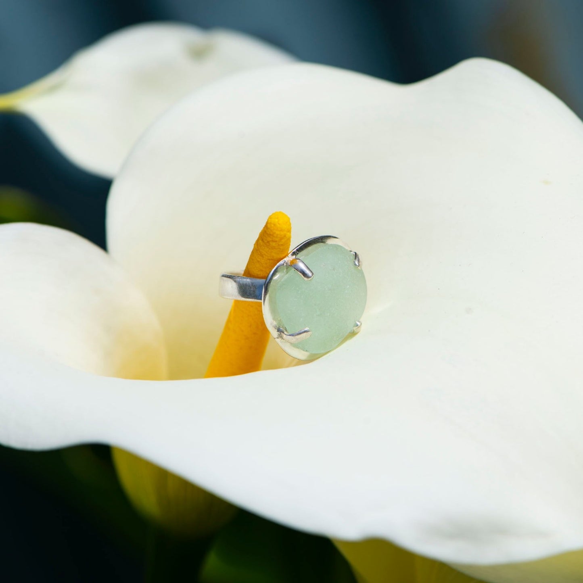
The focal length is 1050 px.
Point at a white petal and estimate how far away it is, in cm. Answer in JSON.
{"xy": [133, 86], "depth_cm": 26.6}
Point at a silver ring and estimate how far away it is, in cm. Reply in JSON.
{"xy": [307, 297], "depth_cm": 16.5}
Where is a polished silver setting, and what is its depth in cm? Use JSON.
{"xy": [262, 294], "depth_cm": 17.0}
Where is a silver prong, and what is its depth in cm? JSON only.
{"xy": [293, 335], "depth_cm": 16.6}
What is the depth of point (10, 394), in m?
0.139
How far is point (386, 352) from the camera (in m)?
0.148
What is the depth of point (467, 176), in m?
0.171
